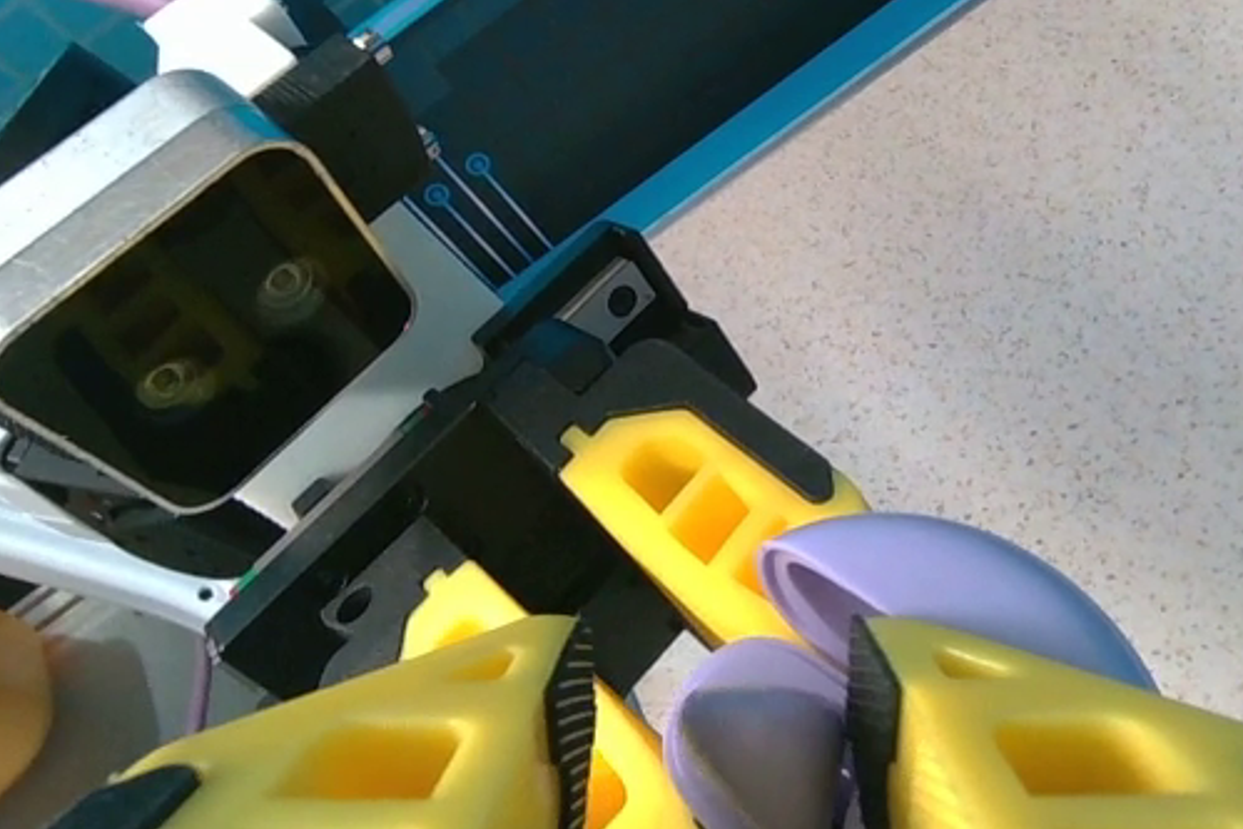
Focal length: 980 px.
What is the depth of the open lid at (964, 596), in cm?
10.0
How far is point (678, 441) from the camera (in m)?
0.136
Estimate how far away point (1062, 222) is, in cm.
55.1
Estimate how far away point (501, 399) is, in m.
0.150
